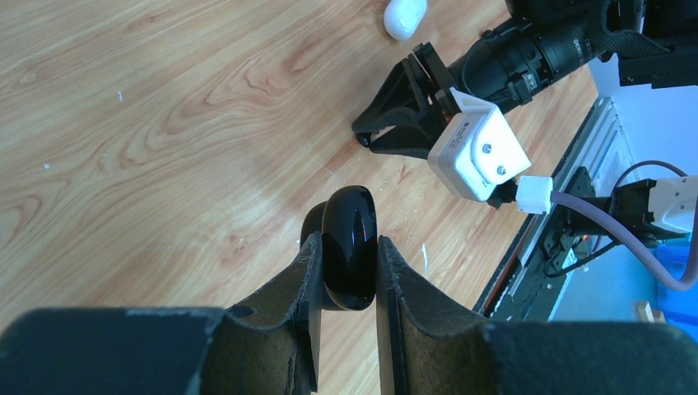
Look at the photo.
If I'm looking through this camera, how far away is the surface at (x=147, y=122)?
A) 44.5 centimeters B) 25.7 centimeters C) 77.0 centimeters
B
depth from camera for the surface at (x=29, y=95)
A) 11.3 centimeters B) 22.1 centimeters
B
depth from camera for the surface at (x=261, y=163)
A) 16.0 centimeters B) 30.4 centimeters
B
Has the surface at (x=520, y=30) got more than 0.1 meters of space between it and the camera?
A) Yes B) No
A
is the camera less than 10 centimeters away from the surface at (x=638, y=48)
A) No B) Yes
A
